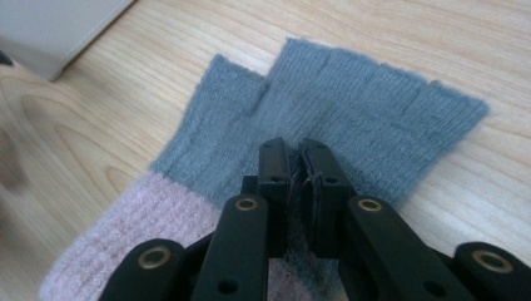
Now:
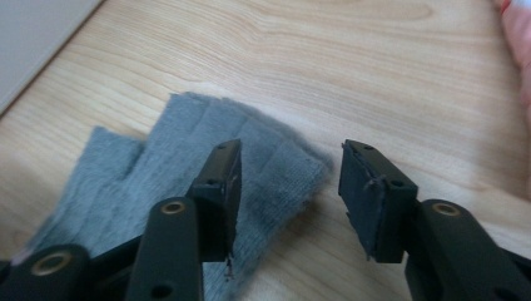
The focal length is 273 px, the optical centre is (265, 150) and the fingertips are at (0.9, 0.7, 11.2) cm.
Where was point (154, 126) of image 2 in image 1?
[273, 66]
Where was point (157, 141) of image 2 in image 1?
[280, 80]
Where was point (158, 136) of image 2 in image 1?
[280, 75]
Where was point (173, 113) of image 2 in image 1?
[293, 56]
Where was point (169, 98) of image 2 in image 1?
[285, 42]
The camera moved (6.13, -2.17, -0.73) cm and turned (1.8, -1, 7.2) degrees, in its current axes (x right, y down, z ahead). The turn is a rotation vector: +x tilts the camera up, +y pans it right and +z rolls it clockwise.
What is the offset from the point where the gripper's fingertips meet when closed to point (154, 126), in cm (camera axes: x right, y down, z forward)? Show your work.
Match in image 1: (273, 66)
Lens distortion: small
Corrected for the turn = (273, 66) rotated by (-1.8, 1, -7.2) degrees = (268, 75)
Parallax in x = 268 - 154 = 114 px
Pixels from centre = 268 - 265 = 3 px
Depth = (focal length × move right - pixels from centre × move ahead) / parallax = (273 × 6.13 - 3 × (-0.73)) / 114 = (1673.49 - (-2.19)) / 114 = 1675.68 / 114 = 14.7 cm
Right of the camera = (x - centre x) × depth / focal length = (154 - 265) × 14.7 / 273 = -6.0 cm
Down from the camera = (y - centre y) × depth / focal length = (126 - 150) × 14.7 / 273 = -1.3 cm
Offset = (right, down, depth) - fingertips = (-6.0, -1.3, 14.7) - (0.9, 0.7, 11.2) = (-6.9, -2.0, 3.5) cm
Between the fingers? no
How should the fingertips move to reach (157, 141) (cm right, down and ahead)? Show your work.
Match in image 1: (280, 80)
Lens distortion: small
Corrected for the turn = (280, 80) rotated by (-1.8, 1, -7.2) degrees = (276, 87)
Parallax in x = 276 - 157 = 119 px
Pixels from centre = 276 - 265 = 11 px
Depth = (focal length × move right - pixels from centre × move ahead) / parallax = (273 × 6.13 - 11 × (-0.73)) / 119 = (1673.49 - (-8.03)) / 119 = 1681.52 / 119 = 14.1 cm
Right of the camera = (x - centre x) × depth / focal length = (157 - 265) × 14.1 / 273 = -5.6 cm
Down from the camera = (y - centre y) × depth / focal length = (141 - 150) × 14.1 / 273 = -0.5 cm
Offset = (right, down, depth) - fingertips = (-5.6, -0.5, 14.1) - (0.9, 0.7, 11.2) = (-6.5, -1.2, 2.9) cm
Between the fingers? no
